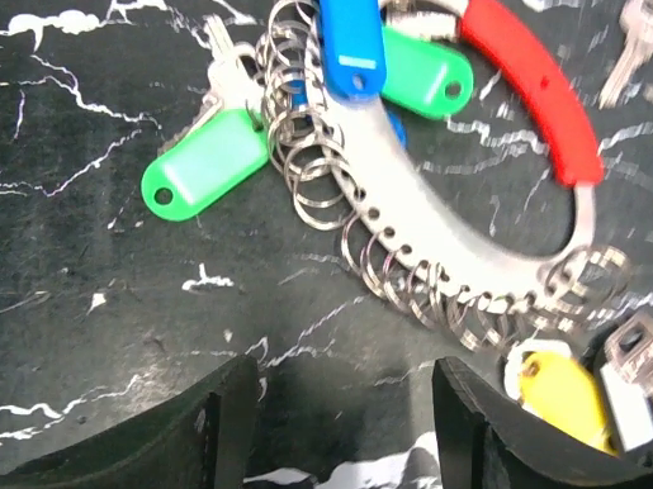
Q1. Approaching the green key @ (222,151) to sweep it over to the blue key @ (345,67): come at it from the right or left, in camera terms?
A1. left

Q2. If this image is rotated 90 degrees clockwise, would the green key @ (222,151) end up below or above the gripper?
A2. above

